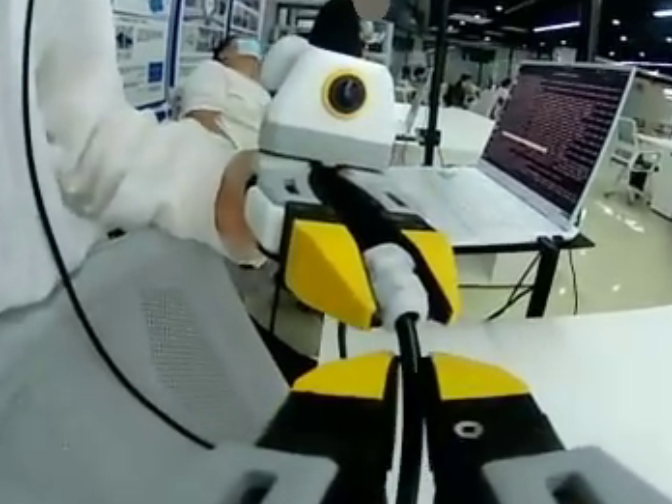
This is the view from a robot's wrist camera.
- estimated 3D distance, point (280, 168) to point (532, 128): 55.7cm
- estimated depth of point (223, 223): 28.1cm
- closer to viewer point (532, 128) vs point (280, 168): point (280, 168)
